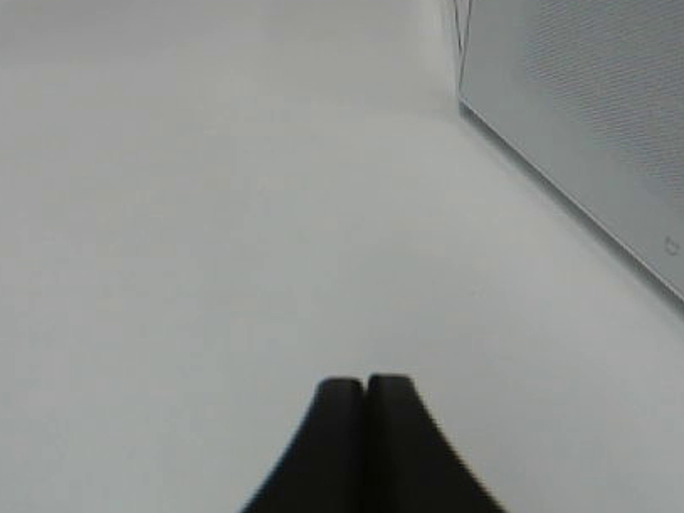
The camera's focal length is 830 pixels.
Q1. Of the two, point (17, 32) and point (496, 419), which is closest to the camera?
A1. point (496, 419)

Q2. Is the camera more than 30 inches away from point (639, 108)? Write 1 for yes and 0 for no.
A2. 0

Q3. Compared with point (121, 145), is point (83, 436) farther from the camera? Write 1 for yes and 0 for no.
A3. 0

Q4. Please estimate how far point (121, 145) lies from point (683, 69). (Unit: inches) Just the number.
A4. 13.1

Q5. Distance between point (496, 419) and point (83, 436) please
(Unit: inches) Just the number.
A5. 7.6

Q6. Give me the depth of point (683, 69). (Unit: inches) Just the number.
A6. 14.3

